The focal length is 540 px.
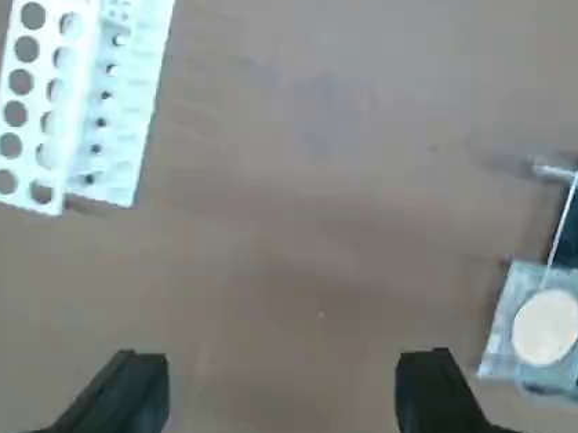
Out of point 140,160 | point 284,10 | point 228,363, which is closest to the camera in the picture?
point 284,10

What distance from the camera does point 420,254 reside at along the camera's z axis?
1.820 ft

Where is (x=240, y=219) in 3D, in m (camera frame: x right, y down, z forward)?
(-0.050, 0.003, 0.564)

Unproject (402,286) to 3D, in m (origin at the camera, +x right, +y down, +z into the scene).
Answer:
(0.120, 0.073, 0.562)

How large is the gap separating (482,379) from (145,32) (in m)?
0.507

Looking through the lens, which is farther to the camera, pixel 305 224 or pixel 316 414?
pixel 316 414

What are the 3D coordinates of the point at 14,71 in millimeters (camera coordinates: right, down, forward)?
(-232, -124, 458)

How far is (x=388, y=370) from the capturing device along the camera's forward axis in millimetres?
581

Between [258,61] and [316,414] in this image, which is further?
[316,414]

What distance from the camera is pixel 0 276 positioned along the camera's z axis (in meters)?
0.598

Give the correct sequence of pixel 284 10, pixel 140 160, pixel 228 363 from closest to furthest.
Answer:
1. pixel 284 10
2. pixel 140 160
3. pixel 228 363

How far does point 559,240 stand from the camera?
0.538 metres

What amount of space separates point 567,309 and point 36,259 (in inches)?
22.21

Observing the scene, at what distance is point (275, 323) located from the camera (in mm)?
582

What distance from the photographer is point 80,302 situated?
0.596m

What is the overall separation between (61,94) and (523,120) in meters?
0.434

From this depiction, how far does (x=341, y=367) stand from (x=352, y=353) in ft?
0.065

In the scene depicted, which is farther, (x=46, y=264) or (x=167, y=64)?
(x=46, y=264)

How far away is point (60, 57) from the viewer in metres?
0.453

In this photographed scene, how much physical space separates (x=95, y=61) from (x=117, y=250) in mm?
197

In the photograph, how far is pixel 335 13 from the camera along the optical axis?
1.699 ft

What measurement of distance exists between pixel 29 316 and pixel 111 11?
339 mm

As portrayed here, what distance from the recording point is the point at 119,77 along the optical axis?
0.542 meters
